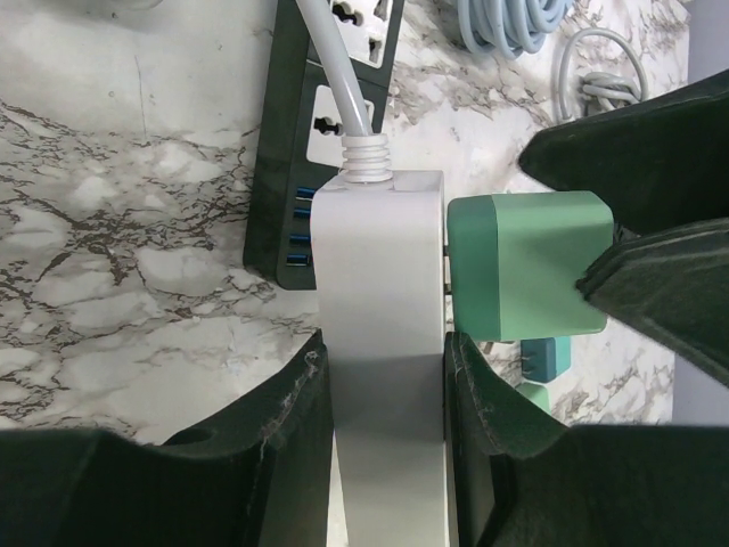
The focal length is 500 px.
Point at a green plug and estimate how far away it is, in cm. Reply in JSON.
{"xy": [526, 238], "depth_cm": 13.7}
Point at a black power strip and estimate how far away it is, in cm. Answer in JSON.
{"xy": [288, 176], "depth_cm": 21.9}
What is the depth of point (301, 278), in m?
0.236
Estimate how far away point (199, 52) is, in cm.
22.7
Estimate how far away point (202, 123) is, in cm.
23.0
